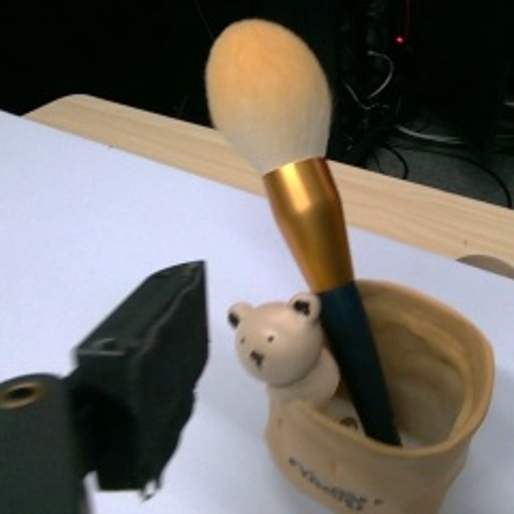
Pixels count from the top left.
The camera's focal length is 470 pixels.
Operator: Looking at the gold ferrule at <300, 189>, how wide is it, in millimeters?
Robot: About 21 mm
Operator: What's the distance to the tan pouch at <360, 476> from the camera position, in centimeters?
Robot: About 15.0 cm
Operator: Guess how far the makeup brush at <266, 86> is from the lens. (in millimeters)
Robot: About 150 mm
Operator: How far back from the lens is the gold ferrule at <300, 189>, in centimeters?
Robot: About 16.0 cm
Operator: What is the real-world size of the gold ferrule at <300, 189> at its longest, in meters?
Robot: About 0.046 m
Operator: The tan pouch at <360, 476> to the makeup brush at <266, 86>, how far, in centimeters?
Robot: About 13.0 cm
